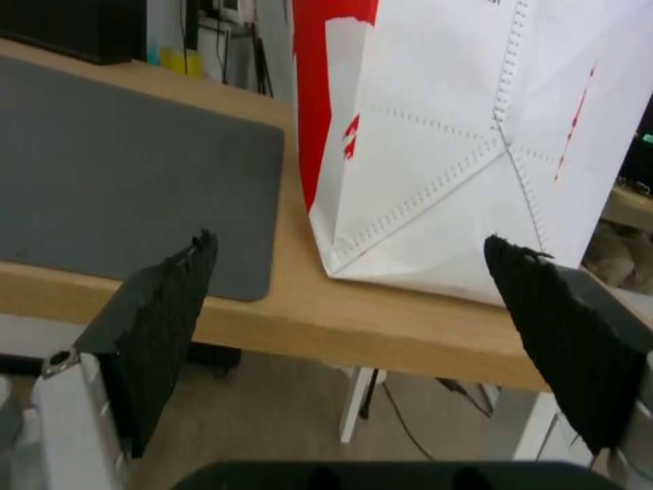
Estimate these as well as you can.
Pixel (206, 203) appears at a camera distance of 0.290 metres.
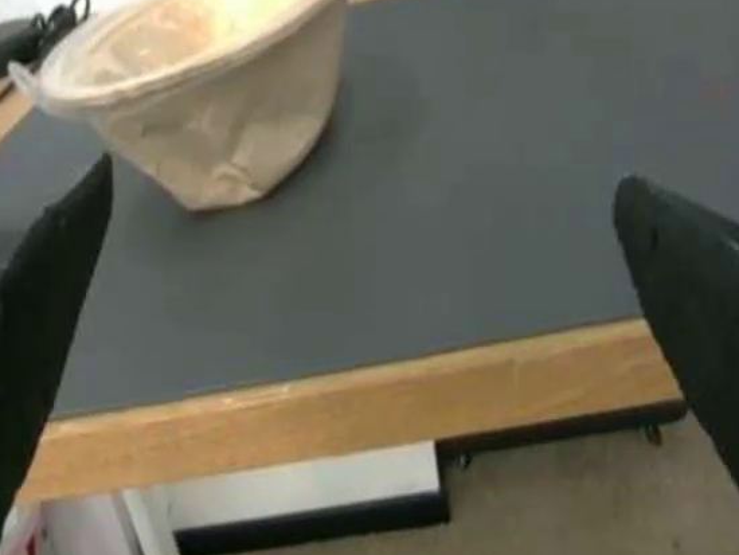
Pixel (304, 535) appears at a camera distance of 1.206 metres.
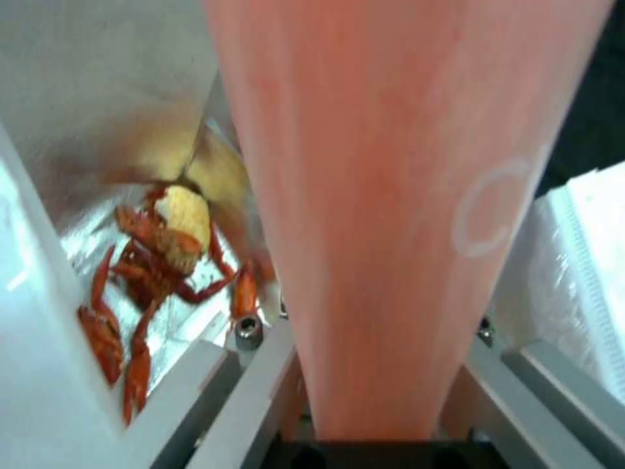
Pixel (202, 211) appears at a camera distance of 0.417 metres.
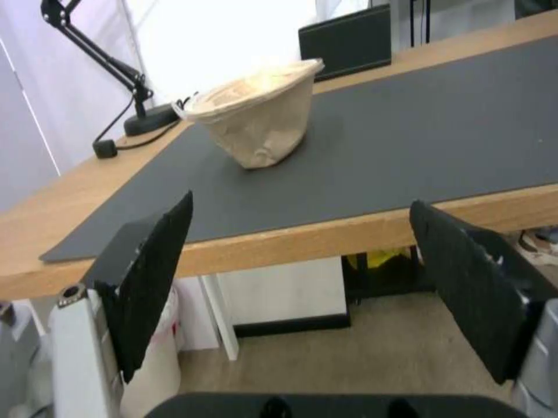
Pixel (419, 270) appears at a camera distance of 1.200 metres.
